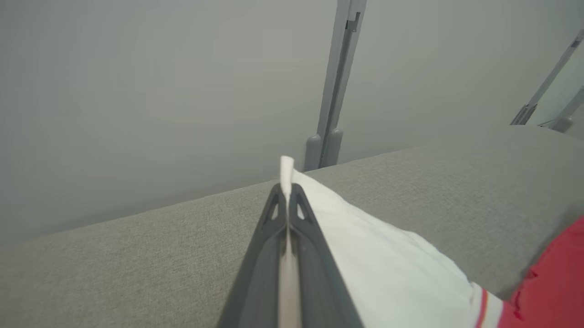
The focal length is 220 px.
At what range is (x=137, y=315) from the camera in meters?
0.145

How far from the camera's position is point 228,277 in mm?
171

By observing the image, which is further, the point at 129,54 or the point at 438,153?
the point at 438,153

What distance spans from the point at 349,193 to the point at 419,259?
0.098 metres

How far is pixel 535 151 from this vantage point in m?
0.442

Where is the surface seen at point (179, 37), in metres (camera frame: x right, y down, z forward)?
(-0.145, -0.174, 0.279)

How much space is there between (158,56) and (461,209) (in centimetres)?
42.2

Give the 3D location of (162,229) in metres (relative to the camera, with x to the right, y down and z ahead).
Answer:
(-0.122, 0.054, 0.205)

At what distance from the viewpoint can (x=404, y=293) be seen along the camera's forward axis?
0.172 meters

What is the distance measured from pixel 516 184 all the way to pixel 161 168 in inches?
22.76

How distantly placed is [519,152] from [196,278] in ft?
1.981

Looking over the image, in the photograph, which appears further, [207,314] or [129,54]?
[129,54]

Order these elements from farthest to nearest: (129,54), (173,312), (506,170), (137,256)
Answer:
(506,170) > (129,54) > (137,256) > (173,312)

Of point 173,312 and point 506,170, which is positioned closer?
point 173,312

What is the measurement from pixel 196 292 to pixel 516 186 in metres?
0.439

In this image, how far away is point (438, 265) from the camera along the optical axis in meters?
0.192

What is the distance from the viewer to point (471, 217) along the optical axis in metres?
0.247

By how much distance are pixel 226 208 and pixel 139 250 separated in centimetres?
8.3

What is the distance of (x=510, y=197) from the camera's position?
0.290 meters

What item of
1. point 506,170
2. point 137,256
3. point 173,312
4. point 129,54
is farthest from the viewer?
point 506,170

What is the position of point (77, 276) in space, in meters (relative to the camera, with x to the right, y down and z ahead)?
(-0.168, 0.082, 0.163)

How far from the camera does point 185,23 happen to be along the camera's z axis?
0.273 meters

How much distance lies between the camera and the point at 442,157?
368 mm
